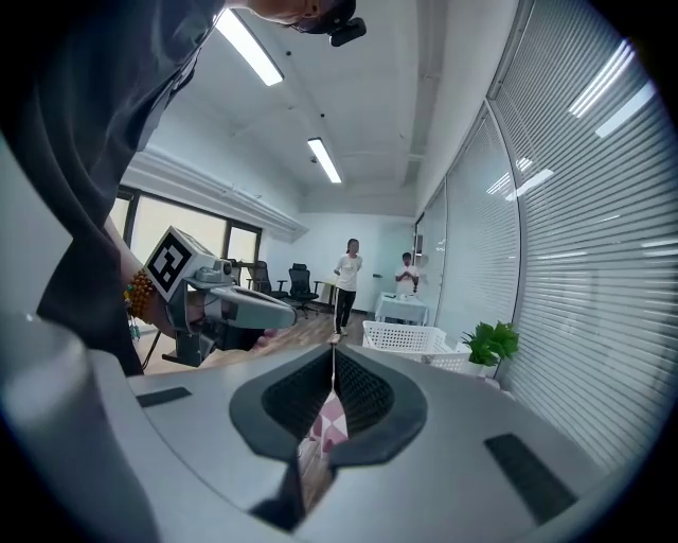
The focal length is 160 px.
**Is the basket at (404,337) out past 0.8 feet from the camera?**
yes

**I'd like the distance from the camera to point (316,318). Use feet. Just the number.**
10.8

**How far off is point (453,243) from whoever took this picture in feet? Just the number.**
4.5

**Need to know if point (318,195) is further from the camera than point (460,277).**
yes

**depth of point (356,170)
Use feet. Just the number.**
11.3

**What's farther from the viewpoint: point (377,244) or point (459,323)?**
point (377,244)

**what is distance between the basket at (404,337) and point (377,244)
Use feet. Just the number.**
11.0

